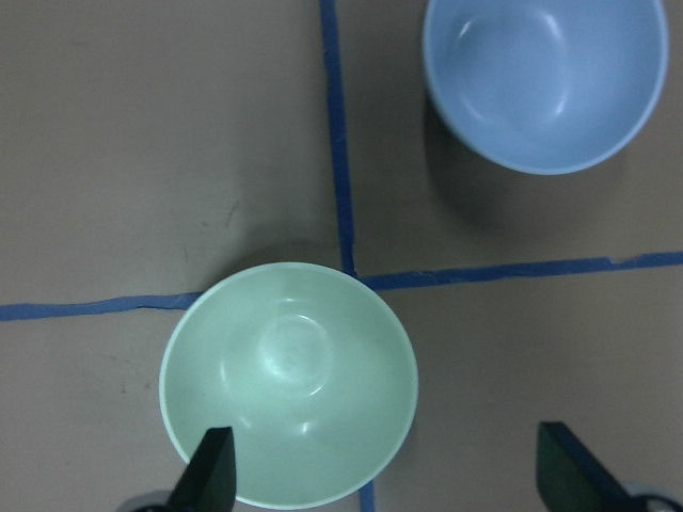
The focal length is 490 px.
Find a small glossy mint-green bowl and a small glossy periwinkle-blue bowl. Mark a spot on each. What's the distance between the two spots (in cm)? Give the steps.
Small glossy mint-green bowl: pixel (288, 384), depth ≈ 31.9 cm
Small glossy periwinkle-blue bowl: pixel (544, 79), depth ≈ 30.8 cm
Difference in the image plane ≈ 25.1 cm
Depth difference = 31.9 - 30.8 = 1.1 cm
Total distance = √(difference in the image plane² + depth difference²) = √(25.1² + 1.1²) = 25.1 cm
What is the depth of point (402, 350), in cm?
27.6
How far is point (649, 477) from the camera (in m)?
0.362
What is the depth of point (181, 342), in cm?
26.6
